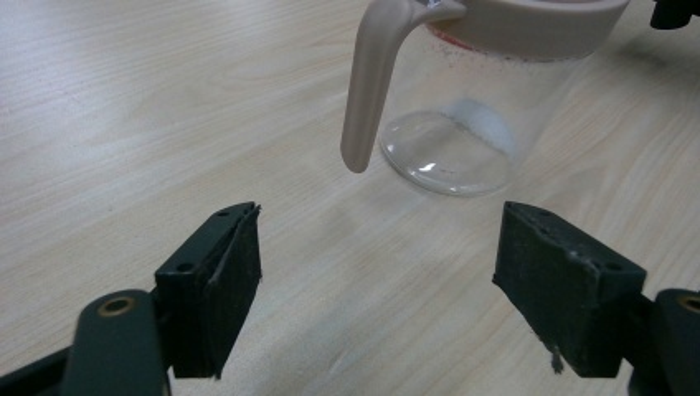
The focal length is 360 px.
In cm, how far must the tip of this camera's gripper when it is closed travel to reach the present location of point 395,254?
4.9

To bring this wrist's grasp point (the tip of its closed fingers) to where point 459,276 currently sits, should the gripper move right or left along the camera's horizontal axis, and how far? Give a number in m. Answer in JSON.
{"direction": "right", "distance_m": 0.037}

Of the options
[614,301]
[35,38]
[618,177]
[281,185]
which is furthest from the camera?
[35,38]

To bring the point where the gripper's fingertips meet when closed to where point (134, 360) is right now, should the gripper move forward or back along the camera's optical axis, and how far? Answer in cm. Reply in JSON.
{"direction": "back", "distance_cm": 6.1}

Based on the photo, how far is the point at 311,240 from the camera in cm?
15.9

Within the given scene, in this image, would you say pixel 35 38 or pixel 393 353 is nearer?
pixel 393 353

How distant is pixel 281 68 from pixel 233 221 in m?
0.18

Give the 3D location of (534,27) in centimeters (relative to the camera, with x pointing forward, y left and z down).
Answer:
(11.1, -5.7, -5.3)

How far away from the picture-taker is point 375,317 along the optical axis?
139 millimetres

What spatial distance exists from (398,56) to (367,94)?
28 mm

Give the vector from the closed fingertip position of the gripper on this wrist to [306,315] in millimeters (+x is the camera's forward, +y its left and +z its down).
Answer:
(24, 26, 38)

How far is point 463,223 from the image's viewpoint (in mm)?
172

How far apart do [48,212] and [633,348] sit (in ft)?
0.67

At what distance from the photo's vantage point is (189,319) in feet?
0.22

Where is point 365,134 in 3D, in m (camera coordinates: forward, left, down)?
(0.140, -0.006, -0.025)

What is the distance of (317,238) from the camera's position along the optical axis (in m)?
0.16

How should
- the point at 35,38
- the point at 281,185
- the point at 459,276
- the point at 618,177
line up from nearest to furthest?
1. the point at 459,276
2. the point at 281,185
3. the point at 618,177
4. the point at 35,38

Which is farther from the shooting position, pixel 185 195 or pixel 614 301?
pixel 185 195

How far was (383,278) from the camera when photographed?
0.492 feet

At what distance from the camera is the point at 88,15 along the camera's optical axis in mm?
265

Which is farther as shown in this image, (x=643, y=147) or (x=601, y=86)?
(x=601, y=86)

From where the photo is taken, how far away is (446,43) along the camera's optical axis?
5.10 inches

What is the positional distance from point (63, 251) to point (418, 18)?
162 millimetres

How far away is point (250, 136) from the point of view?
0.20 m

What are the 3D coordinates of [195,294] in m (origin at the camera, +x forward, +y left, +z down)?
(0.065, 0.028, 0.018)

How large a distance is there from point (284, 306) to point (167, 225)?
0.214 feet

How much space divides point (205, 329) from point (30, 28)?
299 millimetres
